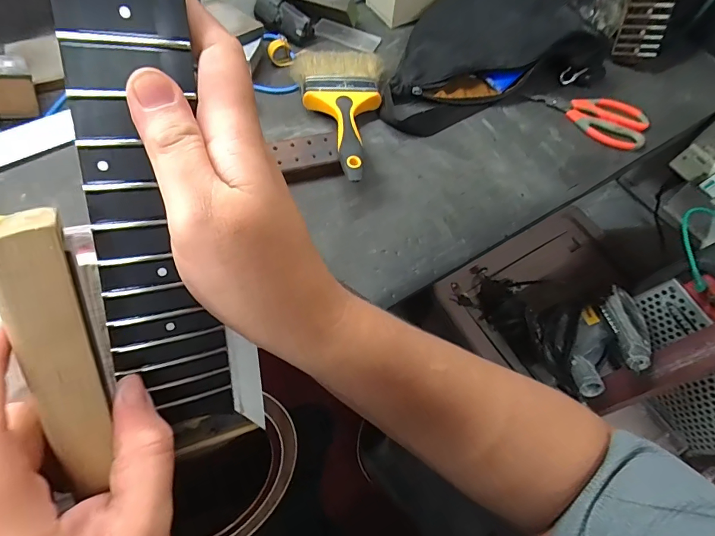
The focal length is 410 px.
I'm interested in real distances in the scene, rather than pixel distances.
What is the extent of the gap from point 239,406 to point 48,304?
131 mm

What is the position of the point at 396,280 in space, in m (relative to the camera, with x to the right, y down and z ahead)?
(0.040, 0.012, 0.434)

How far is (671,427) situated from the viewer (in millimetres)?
743

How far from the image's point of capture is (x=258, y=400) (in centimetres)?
25.8

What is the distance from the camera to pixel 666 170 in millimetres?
755

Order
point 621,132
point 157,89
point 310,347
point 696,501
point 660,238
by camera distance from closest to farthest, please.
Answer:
1. point 157,89
2. point 310,347
3. point 696,501
4. point 621,132
5. point 660,238

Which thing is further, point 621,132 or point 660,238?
point 660,238

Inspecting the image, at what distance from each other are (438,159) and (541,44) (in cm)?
22.4

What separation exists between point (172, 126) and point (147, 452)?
0.467ft

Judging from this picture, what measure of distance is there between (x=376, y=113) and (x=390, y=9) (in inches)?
8.37

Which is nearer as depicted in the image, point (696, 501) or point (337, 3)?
point (696, 501)

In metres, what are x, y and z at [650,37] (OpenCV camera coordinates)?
(0.455, -0.361, 0.638)

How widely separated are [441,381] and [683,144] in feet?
2.423

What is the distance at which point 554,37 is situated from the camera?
543mm

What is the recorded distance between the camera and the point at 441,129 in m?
0.536

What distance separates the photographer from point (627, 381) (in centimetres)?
67.0

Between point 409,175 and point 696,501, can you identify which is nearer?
point 696,501

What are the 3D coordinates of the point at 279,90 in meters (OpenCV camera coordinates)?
(-0.106, -0.239, 0.535)

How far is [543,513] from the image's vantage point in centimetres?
28.5

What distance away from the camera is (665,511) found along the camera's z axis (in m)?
0.241

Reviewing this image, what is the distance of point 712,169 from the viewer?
679 millimetres

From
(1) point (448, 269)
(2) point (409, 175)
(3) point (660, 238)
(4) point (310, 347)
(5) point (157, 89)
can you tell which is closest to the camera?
(5) point (157, 89)

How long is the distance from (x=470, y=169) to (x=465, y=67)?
0.149 meters
